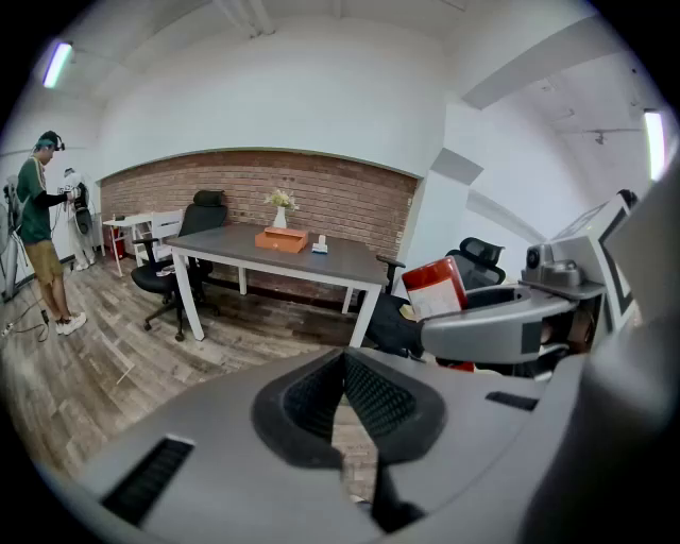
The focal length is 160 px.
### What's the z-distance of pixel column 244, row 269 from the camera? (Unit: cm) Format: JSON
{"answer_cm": 143.3}

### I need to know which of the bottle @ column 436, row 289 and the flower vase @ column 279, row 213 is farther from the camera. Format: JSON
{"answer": "flower vase"}

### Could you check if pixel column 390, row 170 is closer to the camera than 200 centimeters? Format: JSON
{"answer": true}

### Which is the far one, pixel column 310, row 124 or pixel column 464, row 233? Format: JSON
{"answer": "pixel column 464, row 233"}

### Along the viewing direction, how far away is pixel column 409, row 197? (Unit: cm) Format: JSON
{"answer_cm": 123.0}

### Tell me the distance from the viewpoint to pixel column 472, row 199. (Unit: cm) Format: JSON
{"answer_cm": 113.8}

